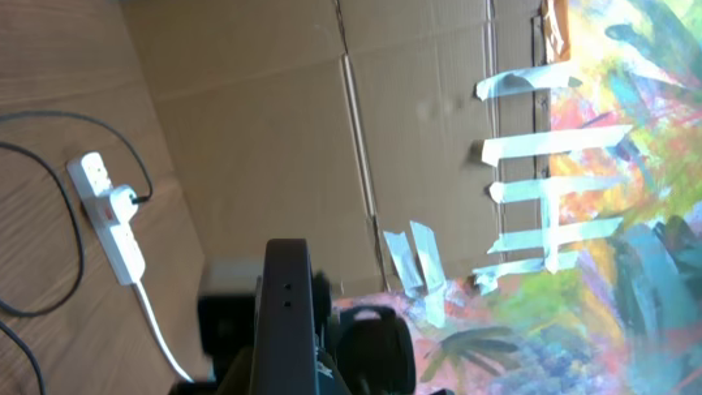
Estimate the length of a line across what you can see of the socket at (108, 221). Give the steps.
Real size ≈ 20.3 cm
Opposite edges: (82, 158), (134, 283)
Size in the image = √((134 − 82)² + (283 − 158)²) = 135 px
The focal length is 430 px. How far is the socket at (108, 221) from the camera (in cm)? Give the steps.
Distance = focal length × real size / size in the image = 430 × 20.3 / 135 = 64.7 cm
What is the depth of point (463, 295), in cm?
110.1
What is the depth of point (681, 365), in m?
1.172
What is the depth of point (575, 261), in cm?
106.1
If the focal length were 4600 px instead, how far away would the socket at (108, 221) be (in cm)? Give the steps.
Distance = focal length × real size / size in the image = 4600 × 20.3 / 135 = 691.7 cm
